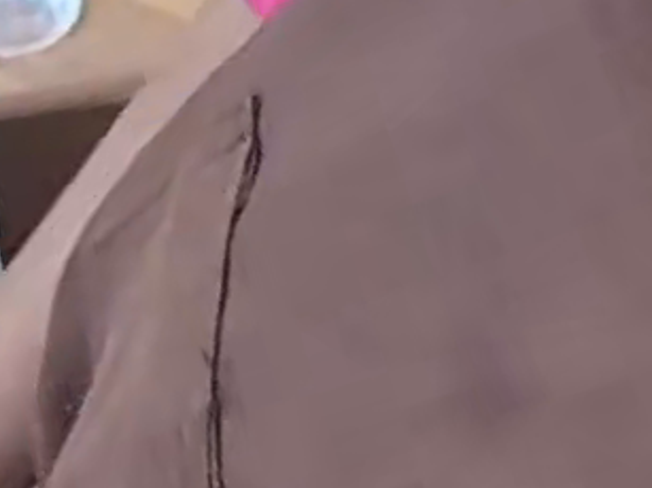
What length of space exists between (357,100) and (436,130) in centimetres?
1.7

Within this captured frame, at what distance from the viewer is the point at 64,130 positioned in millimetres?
806

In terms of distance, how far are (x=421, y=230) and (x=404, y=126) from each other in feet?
0.061

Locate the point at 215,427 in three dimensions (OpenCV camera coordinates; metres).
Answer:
(-0.019, 0.031, 0.242)

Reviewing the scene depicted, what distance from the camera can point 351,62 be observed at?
0.247 meters

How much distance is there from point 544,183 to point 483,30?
1.15 inches

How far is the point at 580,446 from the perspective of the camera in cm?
20.8

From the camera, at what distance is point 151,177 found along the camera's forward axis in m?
0.309

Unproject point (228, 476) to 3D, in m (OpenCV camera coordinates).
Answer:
(-0.017, 0.039, 0.239)

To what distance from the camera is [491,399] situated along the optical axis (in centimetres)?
21.7

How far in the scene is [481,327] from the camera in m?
0.221

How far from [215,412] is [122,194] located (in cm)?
10.0

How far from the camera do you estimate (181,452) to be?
0.247m

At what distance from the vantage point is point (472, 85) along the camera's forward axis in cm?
23.1

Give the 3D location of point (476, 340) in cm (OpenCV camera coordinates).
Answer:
(2.3, 1.5, 22.1)

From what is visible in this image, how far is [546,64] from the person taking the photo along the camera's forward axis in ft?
0.734

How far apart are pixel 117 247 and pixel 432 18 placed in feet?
0.370
